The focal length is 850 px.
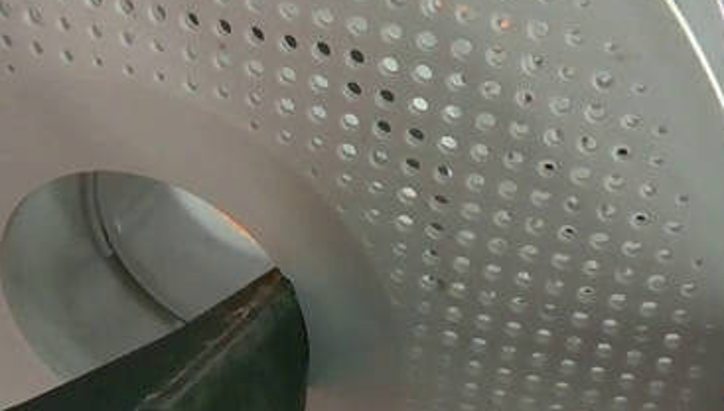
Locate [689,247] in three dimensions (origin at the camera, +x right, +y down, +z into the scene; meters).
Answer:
(0.044, 0.006, 0.108)

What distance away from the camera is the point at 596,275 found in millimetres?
114

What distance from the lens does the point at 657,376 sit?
4.69 inches

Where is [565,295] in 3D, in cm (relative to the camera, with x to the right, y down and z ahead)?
(2.9, 1.3, 11.7)

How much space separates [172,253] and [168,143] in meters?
0.036

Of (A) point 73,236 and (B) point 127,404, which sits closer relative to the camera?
(B) point 127,404

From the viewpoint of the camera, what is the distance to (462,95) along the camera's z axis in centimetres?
10.8

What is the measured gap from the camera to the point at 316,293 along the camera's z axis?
0.131 m

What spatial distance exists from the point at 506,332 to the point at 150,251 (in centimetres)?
6.8

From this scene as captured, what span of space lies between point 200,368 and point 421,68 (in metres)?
0.045

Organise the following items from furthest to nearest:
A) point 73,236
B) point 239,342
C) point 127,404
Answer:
point 73,236 → point 239,342 → point 127,404

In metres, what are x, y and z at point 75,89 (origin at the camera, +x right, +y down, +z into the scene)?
(-0.039, -0.016, 0.128)

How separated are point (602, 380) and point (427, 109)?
48 millimetres

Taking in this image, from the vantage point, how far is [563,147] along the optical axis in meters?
0.107

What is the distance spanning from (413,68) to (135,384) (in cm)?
4.9

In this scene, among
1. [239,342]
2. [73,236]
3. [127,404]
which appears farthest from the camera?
[73,236]

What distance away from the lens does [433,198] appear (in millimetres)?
117

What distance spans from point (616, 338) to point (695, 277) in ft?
0.050

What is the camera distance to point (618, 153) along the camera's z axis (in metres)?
0.106

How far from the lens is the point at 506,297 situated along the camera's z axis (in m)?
0.120

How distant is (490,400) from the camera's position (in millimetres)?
130

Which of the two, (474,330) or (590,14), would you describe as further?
(474,330)
